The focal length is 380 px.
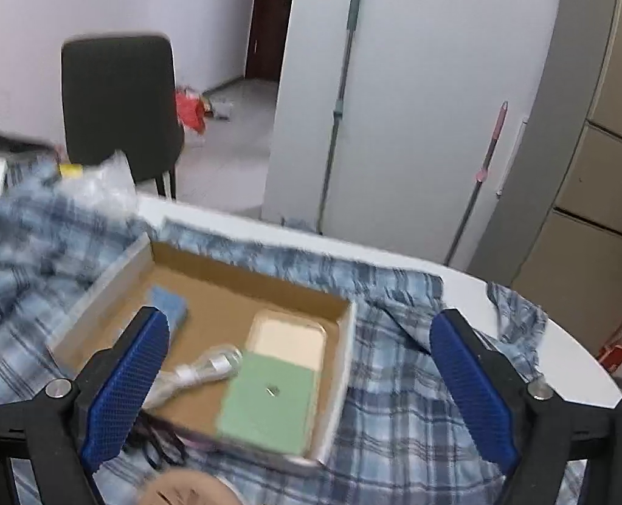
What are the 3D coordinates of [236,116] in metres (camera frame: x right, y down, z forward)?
(-0.617, -1.123, 2.924)

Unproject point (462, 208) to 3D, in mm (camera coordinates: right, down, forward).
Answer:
(608, -164, 1405)

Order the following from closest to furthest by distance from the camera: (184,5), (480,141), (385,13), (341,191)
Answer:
(385,13)
(480,141)
(341,191)
(184,5)

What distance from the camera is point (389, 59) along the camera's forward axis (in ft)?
3.832

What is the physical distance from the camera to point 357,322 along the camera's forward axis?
0.408 m

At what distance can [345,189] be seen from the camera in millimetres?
1494

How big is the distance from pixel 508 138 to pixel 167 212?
122.9cm

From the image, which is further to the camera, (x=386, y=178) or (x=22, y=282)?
(x=386, y=178)

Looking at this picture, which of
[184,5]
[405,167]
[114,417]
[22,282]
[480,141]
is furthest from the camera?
[184,5]

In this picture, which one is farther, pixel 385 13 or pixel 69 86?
pixel 385 13

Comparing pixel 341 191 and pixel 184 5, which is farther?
pixel 184 5

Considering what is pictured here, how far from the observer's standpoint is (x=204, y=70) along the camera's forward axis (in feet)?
9.919

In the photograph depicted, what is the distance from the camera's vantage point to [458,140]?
126.3cm

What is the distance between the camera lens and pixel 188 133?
2.418 meters

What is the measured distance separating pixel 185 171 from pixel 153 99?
1.151m

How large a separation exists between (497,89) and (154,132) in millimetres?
1195

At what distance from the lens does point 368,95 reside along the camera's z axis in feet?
4.132

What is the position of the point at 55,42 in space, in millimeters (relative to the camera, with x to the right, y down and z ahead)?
(-1328, -1052, 1366)

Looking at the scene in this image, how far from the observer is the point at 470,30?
1.031 m

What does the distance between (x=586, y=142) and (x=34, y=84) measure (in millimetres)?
2263

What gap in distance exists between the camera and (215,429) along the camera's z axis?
0.280 meters

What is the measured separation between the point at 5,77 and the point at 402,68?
1.761 m

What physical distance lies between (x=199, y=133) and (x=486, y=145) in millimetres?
1940
